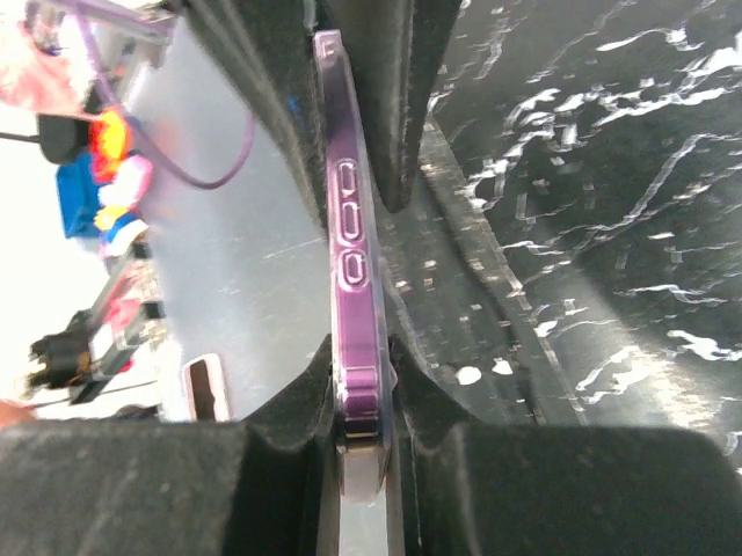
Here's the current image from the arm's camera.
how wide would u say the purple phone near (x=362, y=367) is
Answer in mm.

11 mm

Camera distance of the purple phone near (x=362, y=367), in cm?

8.7 cm

